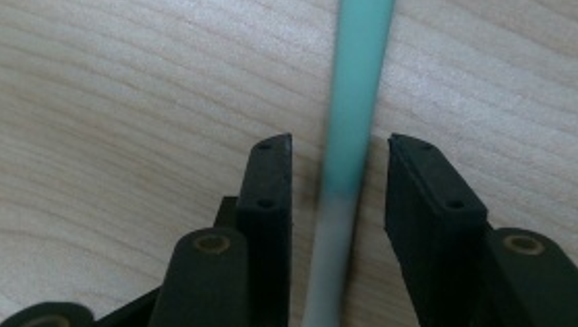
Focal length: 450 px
Estimate depth: the mint-green-handled utensil at (363, 50). Give it in centimeters. Format: JSON Answer: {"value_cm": 10.9}
Guess how far the spot at (88, 205) is from the lens. Give it in centimeters. Format: JSON Answer: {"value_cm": 12.0}
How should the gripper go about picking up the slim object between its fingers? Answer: Close both fingers gently on its sides
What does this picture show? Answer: A black two-fingered gripper is open around a slim object, mint green at one end and whitish at the other, on a light wood-grain surface.
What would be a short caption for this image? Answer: Gripper poised over a slim mint-green object
